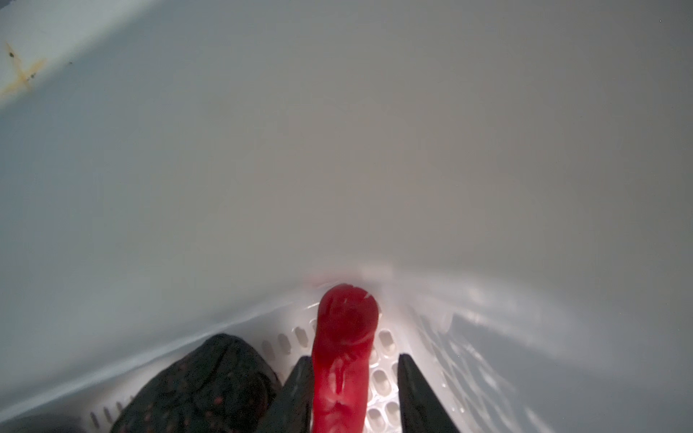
Could you estimate how far the surface at (145, 235) is from the camera? -> It's 131 mm away.
Quick one: depth of the surface at (630, 178)? -> Estimated at 103 mm.
Give me the range from the camera to the surface at (179, 139). -> Somewhere near 124 mm.
How far does the surface at (179, 139) sit from the surface at (630, 178)? -> It comes to 208 mm.
Could you estimate how far the surface at (383, 170) is from the camera? -> It's about 114 mm away.
